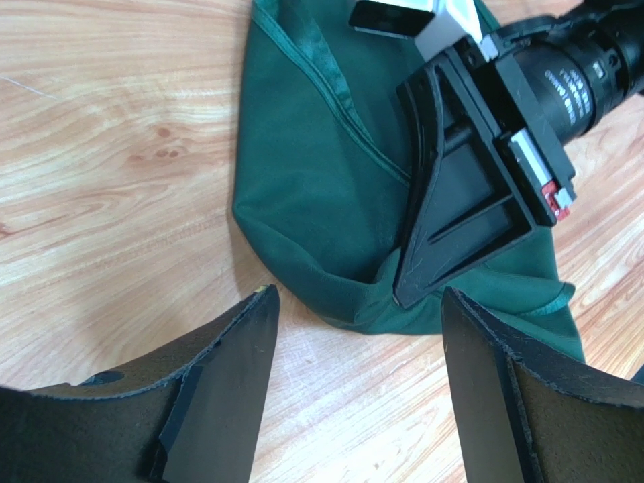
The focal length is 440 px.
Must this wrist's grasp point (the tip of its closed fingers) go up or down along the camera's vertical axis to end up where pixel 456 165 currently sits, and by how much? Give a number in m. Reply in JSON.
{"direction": "up", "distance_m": 0.060}

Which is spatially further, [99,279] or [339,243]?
[339,243]

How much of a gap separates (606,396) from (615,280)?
34.4cm

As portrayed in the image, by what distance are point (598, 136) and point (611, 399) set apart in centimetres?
39.3

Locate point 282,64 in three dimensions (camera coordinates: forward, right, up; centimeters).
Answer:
(24.6, -2.2, 9.8)

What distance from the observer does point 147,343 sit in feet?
0.645

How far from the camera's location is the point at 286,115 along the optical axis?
242 millimetres

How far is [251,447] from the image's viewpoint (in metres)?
0.116

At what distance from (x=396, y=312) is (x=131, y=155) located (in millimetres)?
156

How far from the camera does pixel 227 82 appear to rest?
237 millimetres

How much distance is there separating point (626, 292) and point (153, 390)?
394mm

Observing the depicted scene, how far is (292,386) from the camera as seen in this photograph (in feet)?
0.713

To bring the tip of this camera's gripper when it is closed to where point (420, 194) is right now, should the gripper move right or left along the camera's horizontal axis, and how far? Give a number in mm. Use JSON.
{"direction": "right", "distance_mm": 39}

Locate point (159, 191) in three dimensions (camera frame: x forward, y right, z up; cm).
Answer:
(21.2, -7.6, 2.3)

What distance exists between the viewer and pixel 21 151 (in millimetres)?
193

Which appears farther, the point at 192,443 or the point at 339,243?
the point at 339,243

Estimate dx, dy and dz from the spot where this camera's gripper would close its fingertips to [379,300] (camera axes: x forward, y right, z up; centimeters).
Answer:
(8.1, 1.8, -1.1)

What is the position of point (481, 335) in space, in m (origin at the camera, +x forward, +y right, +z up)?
(0.098, 0.037, -0.022)

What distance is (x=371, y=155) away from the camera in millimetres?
261

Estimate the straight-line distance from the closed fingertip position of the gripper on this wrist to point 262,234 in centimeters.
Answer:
8.6

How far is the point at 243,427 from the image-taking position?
4.24 inches

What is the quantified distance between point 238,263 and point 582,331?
261 mm

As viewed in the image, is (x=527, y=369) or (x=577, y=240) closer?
(x=527, y=369)

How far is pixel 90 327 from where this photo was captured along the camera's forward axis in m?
0.190

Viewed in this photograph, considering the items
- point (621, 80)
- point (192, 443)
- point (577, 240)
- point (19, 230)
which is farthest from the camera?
point (577, 240)

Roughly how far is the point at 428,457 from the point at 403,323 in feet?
0.253

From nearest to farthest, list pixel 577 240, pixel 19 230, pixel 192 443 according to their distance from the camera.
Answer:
pixel 192 443
pixel 19 230
pixel 577 240
